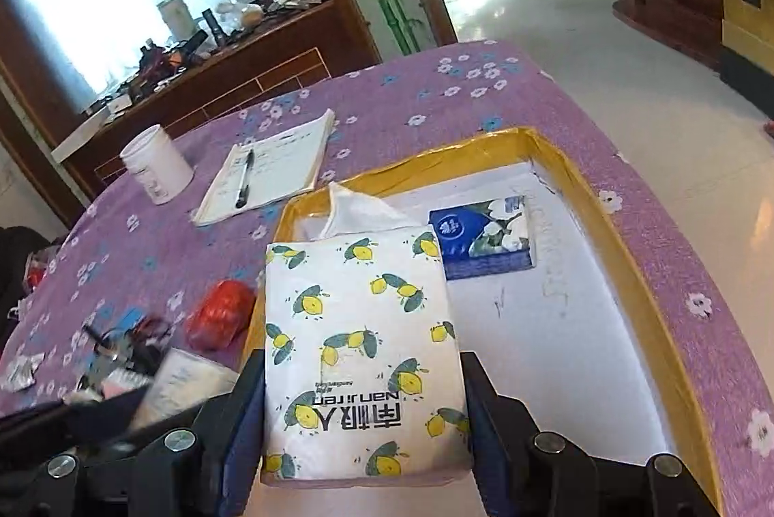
Hey, how wide's the lemon-print tissue pack, in m? A rough figure will do. About 0.05 m
Depth reading at the lemon-print tissue pack, in m? A rough figure will do. About 0.10 m
